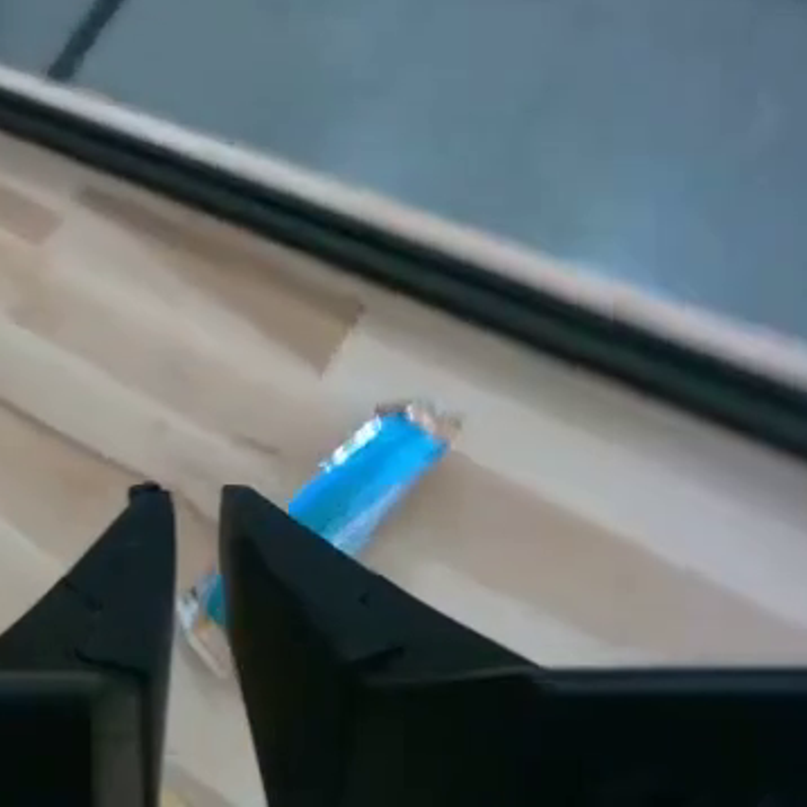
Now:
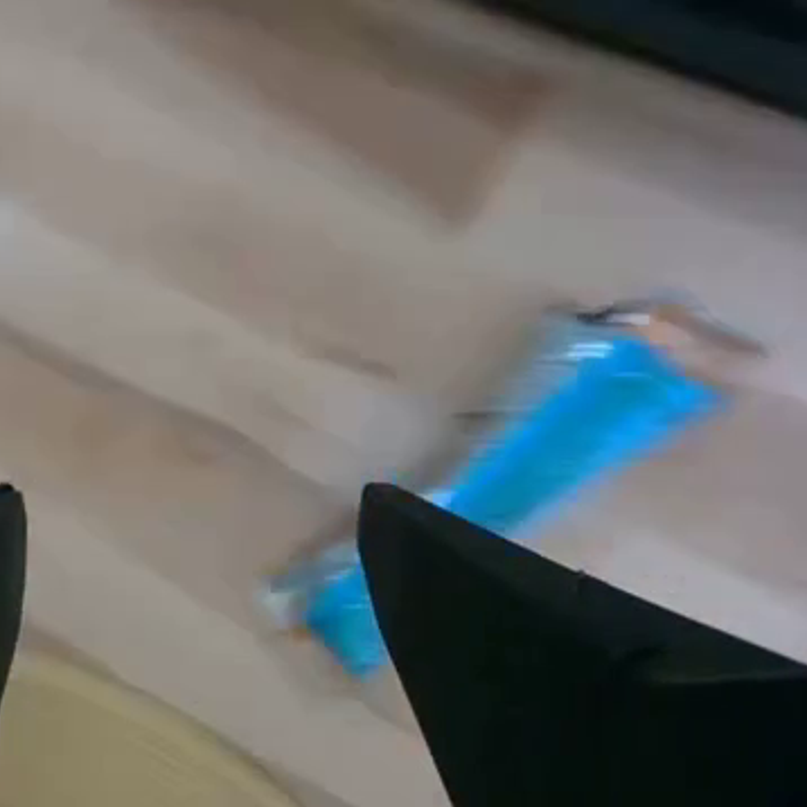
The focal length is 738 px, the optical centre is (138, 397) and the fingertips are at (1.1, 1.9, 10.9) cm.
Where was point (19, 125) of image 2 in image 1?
[71, 300]
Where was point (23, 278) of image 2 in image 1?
[50, 385]
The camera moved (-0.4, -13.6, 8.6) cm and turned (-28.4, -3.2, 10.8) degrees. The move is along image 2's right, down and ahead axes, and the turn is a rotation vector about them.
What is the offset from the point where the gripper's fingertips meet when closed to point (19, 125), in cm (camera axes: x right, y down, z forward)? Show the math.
Same point in image 1: (71, 300)
Lens distortion: small
With the camera's turn undone = (71, 300) rotated by (28.4, 3.2, -10.8) degrees = (43, -118)
Parallax in y = -118 - 125 = -243 px
Pixels from centre = -118 - 397 = -515 px
Depth = (focal length · move down - pixels from centre · move ahead) / parallax = (738 · (-13.6) - (-515) · 8.6) / (-243) = (-10036.8 - (-4429)) / (-243) = -5607.8 / (-243) = 23.1 cm
Right of the camera = (x - centre x) · depth / focal length = (19 - 138) · 23.1 / 738 = -3.7 cm
Down from the camera = (y - centre y) · depth / focal length = (125 - 397) · 23.1 / 738 = -8.5 cm
Offset = (right, down, depth) - fingertips = (-3.7, -8.5, 23.1) - (1.1, 1.9, 10.9) = (-4.8, -10.4, 12.2) cm
Would closing now pinch that exact spot? no
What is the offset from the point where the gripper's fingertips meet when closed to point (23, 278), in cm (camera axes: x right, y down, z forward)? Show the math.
Same point in image 1: (50, 385)
Lens distortion: small
With the camera's turn undone = (50, 385) rotated by (28.4, 3.2, -10.8) degrees = (44, 2)
Parallax in y = 2 - 278 = -276 px
Pixels from centre = 2 - 397 = -395 px
Depth = (focal length · move down - pixels from centre · move ahead) / parallax = (738 · (-13.6) - (-395) · 8.6) / (-276) = (-10036.8 - (-3397)) / (-276) = -6639.8 / (-276) = 24.1 cm
Right of the camera = (x - centre x) · depth / focal length = (23 - 138) · 24.1 / 738 = -3.8 cm
Down from the camera = (y - centre y) · depth / focal length = (278 - 397) · 24.1 / 738 = -3.9 cm
Offset = (right, down, depth) - fingertips = (-3.8, -3.9, 24.1) - (1.1, 1.9, 10.9) = (-4.9, -5.8, 13.2) cm
Would closing now pinch that exact spot? no
